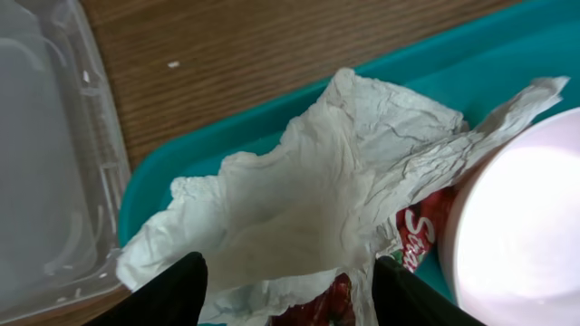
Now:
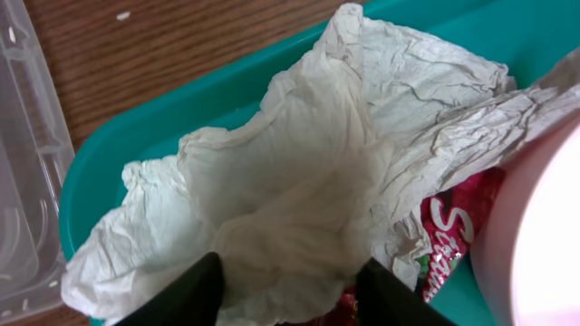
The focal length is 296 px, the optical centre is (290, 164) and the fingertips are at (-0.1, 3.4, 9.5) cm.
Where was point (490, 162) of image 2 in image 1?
[445, 183]
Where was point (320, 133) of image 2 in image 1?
[322, 161]
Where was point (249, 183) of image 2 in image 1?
[269, 196]
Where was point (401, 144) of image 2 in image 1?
[382, 169]
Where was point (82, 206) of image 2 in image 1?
[137, 208]
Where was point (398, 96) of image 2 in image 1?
[382, 133]
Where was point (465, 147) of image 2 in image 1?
[426, 172]
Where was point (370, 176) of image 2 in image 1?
[358, 193]
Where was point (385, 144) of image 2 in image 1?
[369, 170]
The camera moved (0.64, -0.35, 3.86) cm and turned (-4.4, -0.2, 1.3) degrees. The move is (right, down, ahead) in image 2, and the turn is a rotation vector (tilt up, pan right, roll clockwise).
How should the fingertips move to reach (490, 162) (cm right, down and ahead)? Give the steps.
In image 1: (445, 183)
Lens distortion: small
With the camera's turn undone = (445, 183) rotated by (4.4, 0.2, -1.3) degrees = (446, 157)
Parallax in x = 446 - 490 = -44 px
Pixels from centre = 446 - 290 = 156 px
Depth = (focal length · move right - pixels from centre · move ahead) / parallax = (296 · 0.64 - 156 · 3.86) / (-44) = (189.44 - 602.16) / (-44) = -412.72 / (-44) = 9.4 cm
Right of the camera = (x - centre x) · depth / focal length = (490 - 290) · 9.4 / 296 = 6.4 cm
Down from the camera = (y - centre y) · depth / focal length = (162 - 164) · 9.4 / 296 = -0.1 cm
Offset = (right, down, depth) - fingertips = (6.4, -0.1, 9.4) - (-0.1, 3.4, 9.5) = (6.5, -3.5, -0.1) cm
Between the fingers? no
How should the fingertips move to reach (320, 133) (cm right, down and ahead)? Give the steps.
In image 1: (322, 161)
Lens distortion: small
With the camera's turn undone = (322, 161) rotated by (4.4, 0.2, -1.3) degrees = (323, 137)
Parallax in y = 137 - 133 = 4 px, too small to triangulate
Depth by eye ≈ 9.0 cm
Right of the camera = (x - centre x) · depth / focal length = (320 - 290) · 9.0 / 296 = 0.9 cm
Down from the camera = (y - centre y) · depth / focal length = (133 - 164) · 9.0 / 296 = -0.9 cm
Offset = (right, down, depth) - fingertips = (0.9, -0.9, 9.0) - (-0.1, 3.4, 9.5) = (1.0, -4.3, -0.5) cm
Between the fingers? no
